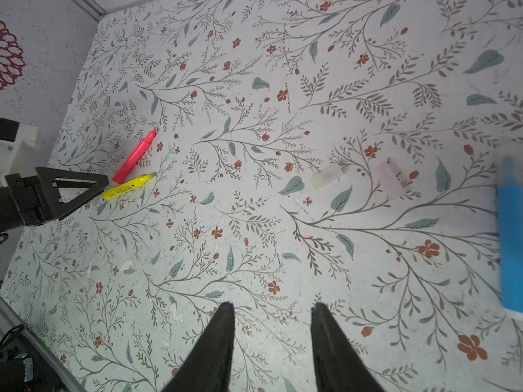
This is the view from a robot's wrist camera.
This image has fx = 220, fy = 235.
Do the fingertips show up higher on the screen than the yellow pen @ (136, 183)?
No.
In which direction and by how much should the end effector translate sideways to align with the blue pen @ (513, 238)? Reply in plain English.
I'd say 19.6 centimeters right.
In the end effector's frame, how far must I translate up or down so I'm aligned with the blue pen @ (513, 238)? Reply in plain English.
The up/down move of the end effector in its own frame that lines it up with the blue pen @ (513, 238) is 2.5 centimeters down.
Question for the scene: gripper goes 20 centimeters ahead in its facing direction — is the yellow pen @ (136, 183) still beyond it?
Yes
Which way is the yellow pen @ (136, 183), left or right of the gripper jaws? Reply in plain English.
That's left.
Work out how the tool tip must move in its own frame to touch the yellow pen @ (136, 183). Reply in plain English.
You'd move 23.2 centimeters left, 7.2 centimeters down and 28.4 centimeters forward.
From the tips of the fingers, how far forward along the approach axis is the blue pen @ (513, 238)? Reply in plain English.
Around 7.7 centimeters forward.
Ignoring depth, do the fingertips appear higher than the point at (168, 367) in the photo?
Yes.
